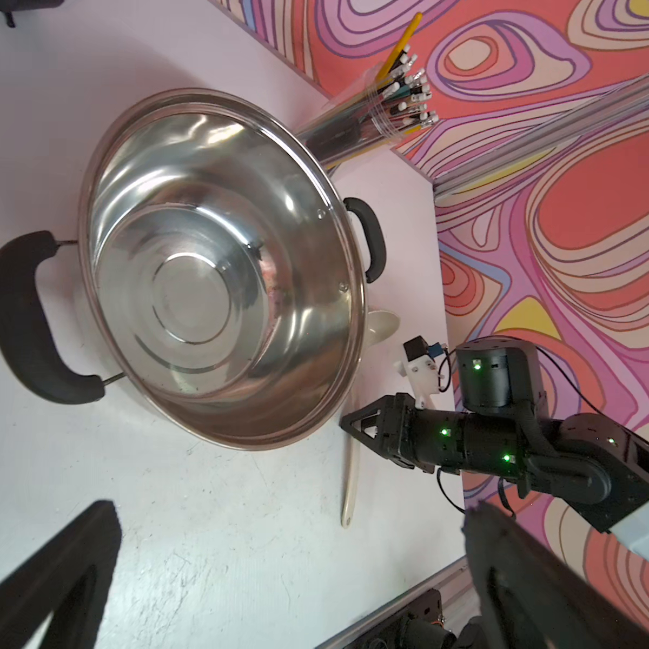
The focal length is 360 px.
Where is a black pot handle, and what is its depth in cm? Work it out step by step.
Location: (40, 370)
Edges: (12, 240), (63, 403)
Size in pixels = sqrt((63 - 12)^2 + (403 - 240)^2) = 171 px
Physical size ≈ 7.6 cm
Depth = focal length * physical size / size in pixels = 360 * 7.6 / 171 = 16.0 cm
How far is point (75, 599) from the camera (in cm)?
8.2
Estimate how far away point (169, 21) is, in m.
0.412
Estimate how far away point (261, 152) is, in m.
0.334
